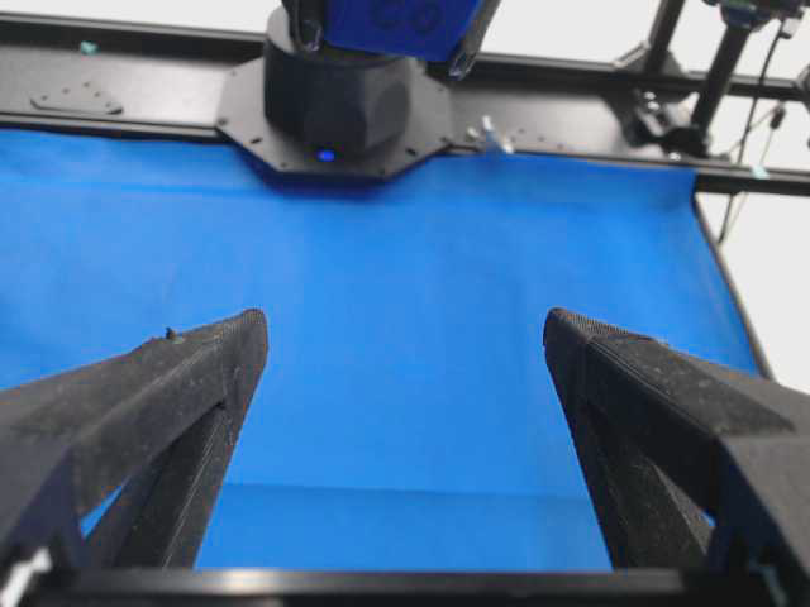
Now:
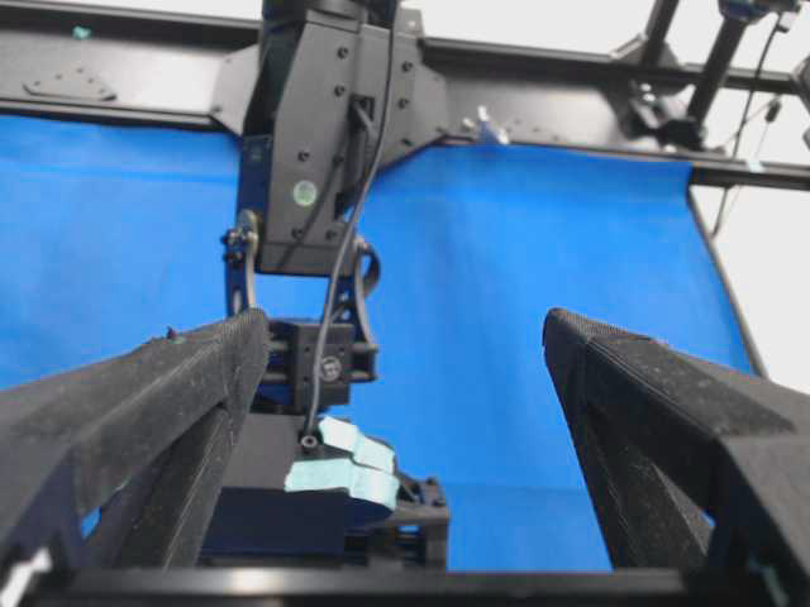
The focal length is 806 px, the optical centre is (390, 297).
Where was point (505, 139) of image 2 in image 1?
[509, 148]
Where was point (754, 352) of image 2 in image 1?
[762, 358]
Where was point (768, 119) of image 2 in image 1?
[773, 126]
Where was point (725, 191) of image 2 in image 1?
[731, 198]
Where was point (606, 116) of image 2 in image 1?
[611, 125]
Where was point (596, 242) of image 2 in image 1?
[602, 249]
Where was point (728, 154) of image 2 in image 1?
[733, 161]
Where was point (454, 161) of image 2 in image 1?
[459, 170]
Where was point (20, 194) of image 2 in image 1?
[28, 207]
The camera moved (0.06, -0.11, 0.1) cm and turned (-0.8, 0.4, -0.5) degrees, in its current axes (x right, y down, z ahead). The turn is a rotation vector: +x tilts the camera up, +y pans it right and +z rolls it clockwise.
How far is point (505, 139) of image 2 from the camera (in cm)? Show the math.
In image 1: (509, 148)
Lens distortion: small
Corrected for the turn = (509, 148) rotated by (0.8, -0.4, 0.5) degrees = (505, 138)
Disparity in y = 138 - 139 = -1 px, too small to triangulate
Depth: about 68.4 cm
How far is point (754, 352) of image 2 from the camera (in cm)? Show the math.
In image 1: (762, 358)
Lens distortion: small
Corrected for the turn = (762, 358) rotated by (0.8, -0.4, 0.5) degrees = (754, 350)
Disparity in y = 350 - 352 = -2 px, too small to triangulate
Depth: about 57.1 cm
